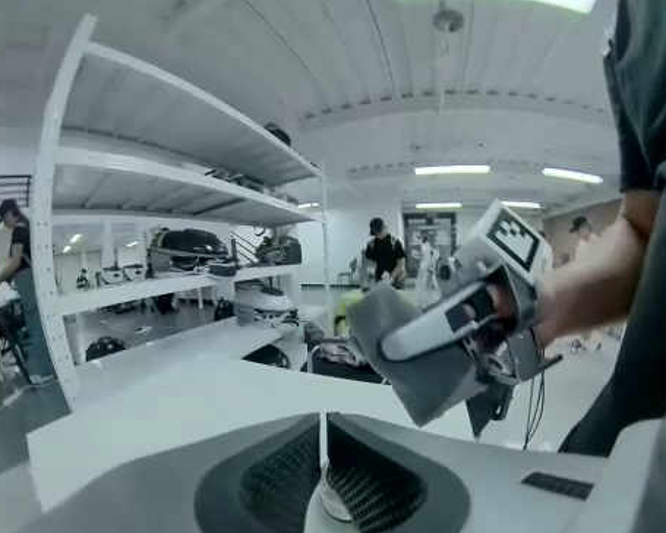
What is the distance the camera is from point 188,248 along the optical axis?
963mm

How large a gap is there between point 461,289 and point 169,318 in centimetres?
420.8

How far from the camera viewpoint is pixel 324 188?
6.876ft

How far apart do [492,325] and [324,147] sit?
3.896 metres

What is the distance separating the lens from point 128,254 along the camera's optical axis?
4.595m

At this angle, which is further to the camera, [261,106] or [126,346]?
[261,106]

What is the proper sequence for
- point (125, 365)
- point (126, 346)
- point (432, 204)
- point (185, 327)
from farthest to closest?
point (432, 204) → point (185, 327) → point (126, 346) → point (125, 365)

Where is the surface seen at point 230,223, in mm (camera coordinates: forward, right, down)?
(1797, -865, -390)

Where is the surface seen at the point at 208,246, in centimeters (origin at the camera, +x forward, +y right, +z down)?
(103.2, -62.2, -11.6)

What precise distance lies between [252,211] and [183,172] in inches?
28.40

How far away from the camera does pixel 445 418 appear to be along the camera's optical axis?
0.337 metres

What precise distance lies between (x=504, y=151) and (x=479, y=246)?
4.636 metres

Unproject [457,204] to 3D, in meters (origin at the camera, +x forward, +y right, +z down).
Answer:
(5.370, 3.179, -1.677)

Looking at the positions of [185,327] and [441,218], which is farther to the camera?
[441,218]

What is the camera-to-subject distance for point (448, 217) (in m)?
5.545

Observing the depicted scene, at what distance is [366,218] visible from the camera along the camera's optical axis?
18.267 feet

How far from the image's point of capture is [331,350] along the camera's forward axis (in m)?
1.278

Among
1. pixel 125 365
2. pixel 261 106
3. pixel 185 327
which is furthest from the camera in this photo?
pixel 185 327

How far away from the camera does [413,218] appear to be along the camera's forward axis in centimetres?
578.0

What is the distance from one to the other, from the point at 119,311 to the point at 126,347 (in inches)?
161.66

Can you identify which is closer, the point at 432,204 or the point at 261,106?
the point at 261,106

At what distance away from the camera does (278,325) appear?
1.379 metres

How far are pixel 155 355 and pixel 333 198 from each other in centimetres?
545.4
